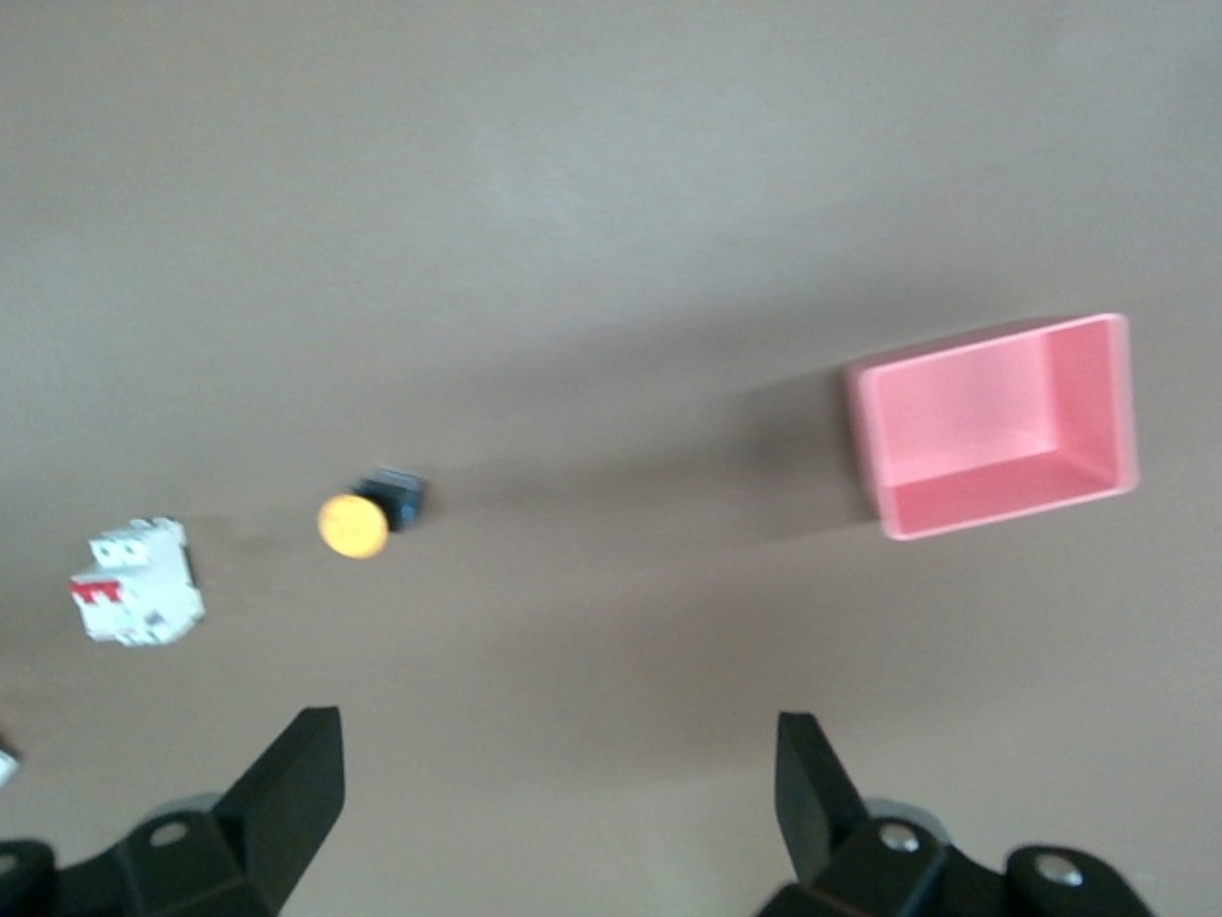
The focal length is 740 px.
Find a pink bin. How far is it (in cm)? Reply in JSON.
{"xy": [995, 425], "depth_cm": 49.6}
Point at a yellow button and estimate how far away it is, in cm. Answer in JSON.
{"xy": [354, 530], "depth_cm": 44.6}
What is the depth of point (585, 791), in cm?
58.6
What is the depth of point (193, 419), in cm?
51.5
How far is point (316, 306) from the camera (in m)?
0.491
